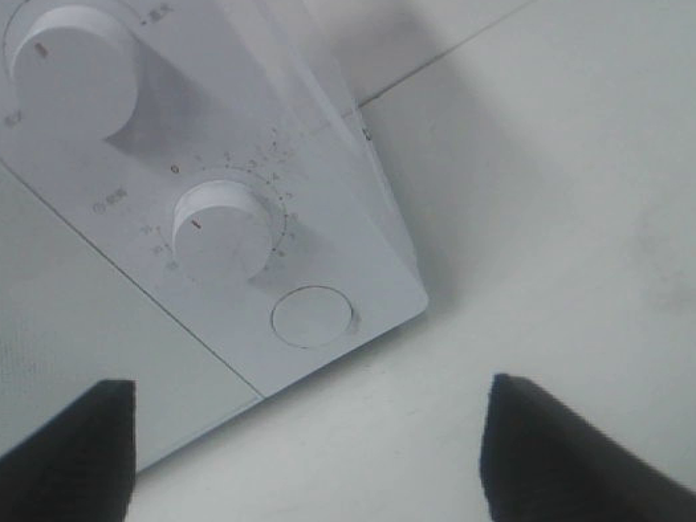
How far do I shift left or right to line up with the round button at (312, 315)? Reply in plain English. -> 0.5 centimeters right.
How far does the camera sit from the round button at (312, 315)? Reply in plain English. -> Approximately 28.5 centimeters.
